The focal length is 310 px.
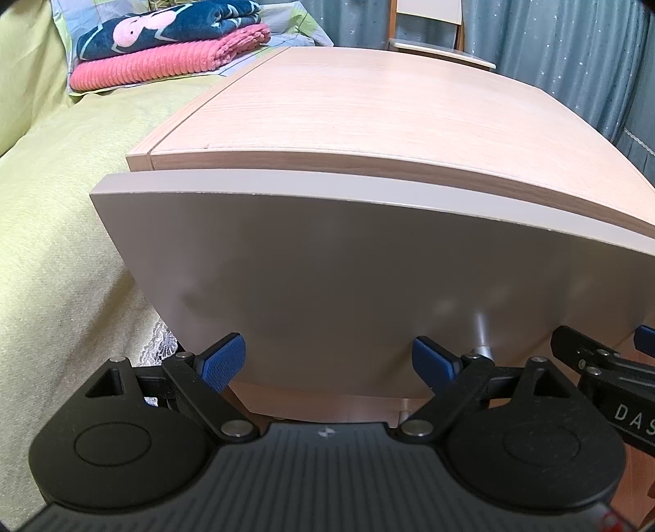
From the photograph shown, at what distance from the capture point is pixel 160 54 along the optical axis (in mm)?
503

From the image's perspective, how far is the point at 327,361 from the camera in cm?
15.8

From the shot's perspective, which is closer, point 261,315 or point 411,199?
point 411,199

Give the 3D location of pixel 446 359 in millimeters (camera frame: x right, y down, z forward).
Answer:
(42, 34, 104)

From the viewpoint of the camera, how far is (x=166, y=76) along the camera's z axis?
0.55 metres

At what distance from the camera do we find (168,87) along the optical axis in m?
0.47

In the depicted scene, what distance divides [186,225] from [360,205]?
0.199 feet

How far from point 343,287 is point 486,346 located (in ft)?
0.27

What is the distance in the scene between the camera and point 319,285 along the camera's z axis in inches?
4.57

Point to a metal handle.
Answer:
(484, 352)

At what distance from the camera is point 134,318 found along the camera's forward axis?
0.34 metres

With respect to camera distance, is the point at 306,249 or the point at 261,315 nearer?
the point at 306,249

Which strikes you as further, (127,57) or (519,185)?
(127,57)

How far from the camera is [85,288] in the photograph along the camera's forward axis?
9.61 inches

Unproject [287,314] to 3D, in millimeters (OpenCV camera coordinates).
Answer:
(-19, 21, 133)

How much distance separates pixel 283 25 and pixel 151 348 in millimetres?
1333

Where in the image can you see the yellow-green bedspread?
[61, 204]

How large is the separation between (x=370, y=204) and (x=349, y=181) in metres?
0.01

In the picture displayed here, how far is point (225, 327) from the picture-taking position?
14.6cm
